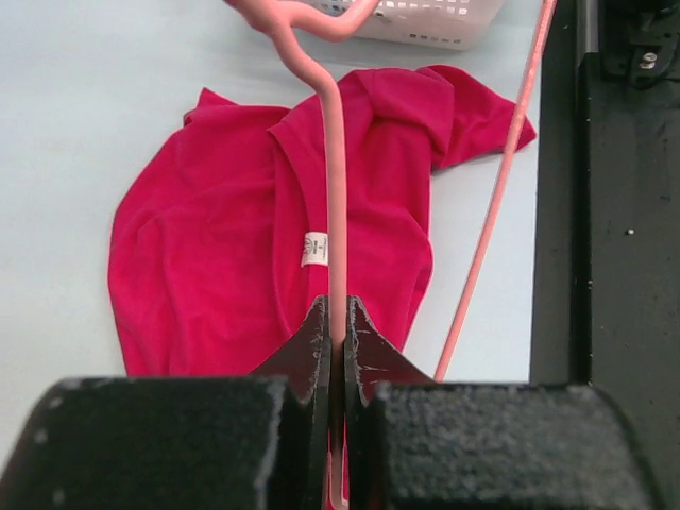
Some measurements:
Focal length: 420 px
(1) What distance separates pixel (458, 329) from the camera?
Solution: That's 12.5 in.
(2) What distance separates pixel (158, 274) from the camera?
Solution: That's 13.4 in.
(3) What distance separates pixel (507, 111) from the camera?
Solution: That's 14.1 in.
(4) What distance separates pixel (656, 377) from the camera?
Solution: That's 11.5 in.
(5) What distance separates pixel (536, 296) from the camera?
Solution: That's 12.8 in.
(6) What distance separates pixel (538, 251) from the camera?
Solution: That's 13.3 in.
